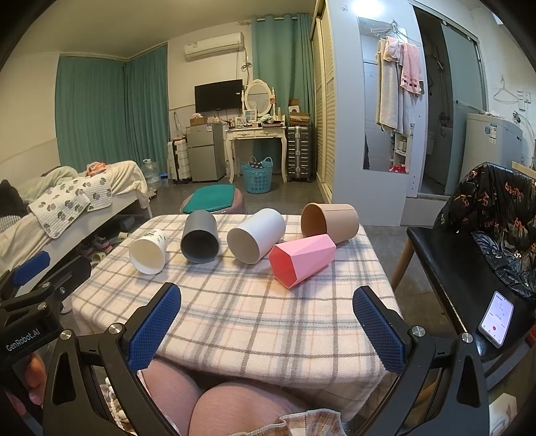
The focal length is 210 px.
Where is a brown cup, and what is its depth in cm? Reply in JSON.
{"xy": [330, 222], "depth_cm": 34.6}
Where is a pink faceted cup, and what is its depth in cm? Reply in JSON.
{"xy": [301, 260], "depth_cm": 28.4}
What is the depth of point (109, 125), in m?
2.36
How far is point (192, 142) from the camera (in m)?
2.53
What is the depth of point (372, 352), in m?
0.19
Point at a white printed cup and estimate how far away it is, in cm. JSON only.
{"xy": [149, 252], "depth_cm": 32.5}
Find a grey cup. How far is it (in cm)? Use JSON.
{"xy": [200, 241], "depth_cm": 40.3}
